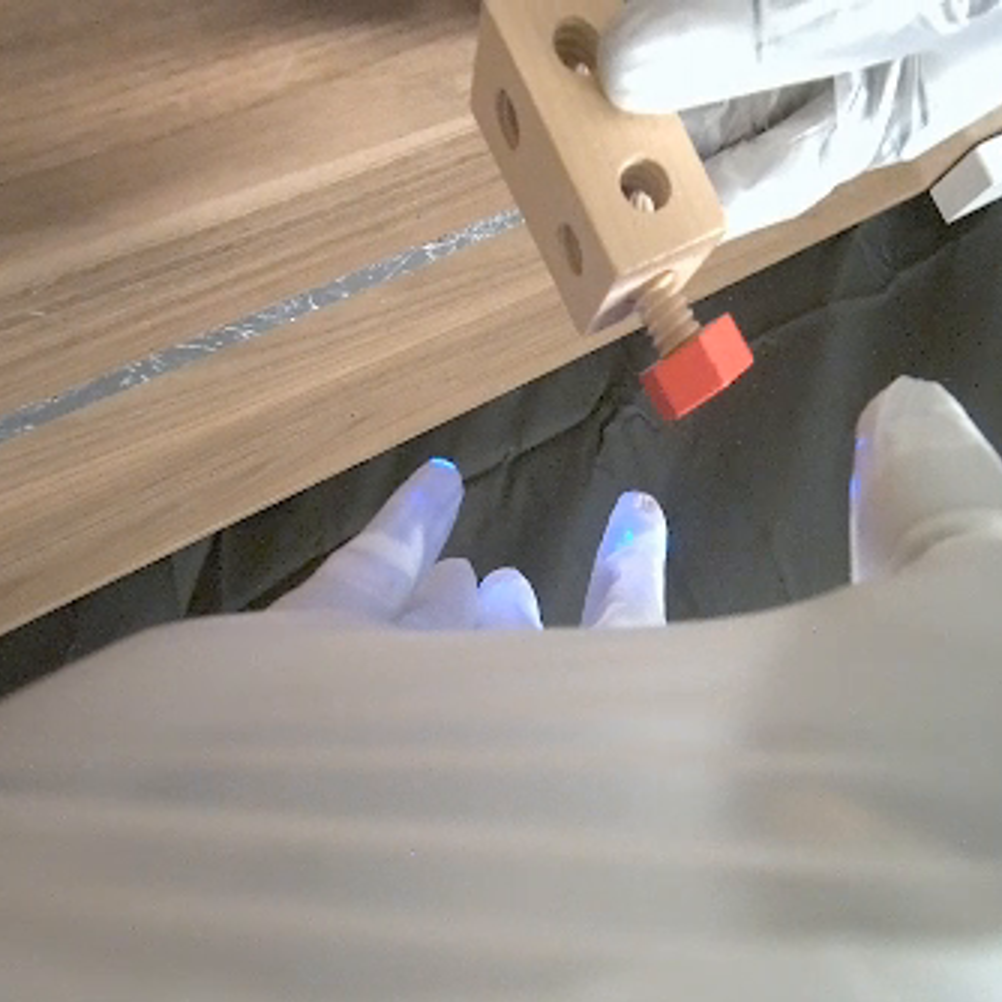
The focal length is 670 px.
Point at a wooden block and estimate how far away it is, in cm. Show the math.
Pixel: (598, 163)
Edge pixels: (509, 182), (647, 117)
Size in pixels = √((647 - 509)² + (182 - 117)²) = 153 px
True size ≈ 3.1 cm
Depth = focal length × true size / size in pixels = 670 × 3.1 / 153 = 13.6 cm
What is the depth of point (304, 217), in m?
0.276
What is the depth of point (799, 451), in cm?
70.1
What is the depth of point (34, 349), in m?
0.261
